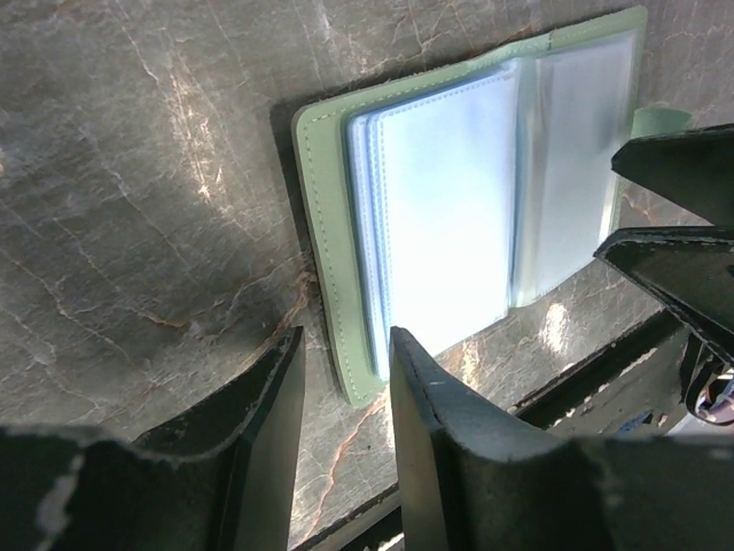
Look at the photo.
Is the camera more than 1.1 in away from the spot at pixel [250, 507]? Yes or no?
yes

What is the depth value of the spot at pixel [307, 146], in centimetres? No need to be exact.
13 cm from the camera.

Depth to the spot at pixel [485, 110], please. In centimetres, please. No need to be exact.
Depth: 16 cm.

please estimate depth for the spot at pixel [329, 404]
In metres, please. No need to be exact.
0.17 m from the camera.

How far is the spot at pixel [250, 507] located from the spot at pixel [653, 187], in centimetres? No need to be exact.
Roughly 20 cm in a straight line.

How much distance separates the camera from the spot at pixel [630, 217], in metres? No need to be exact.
That's 0.25 m.

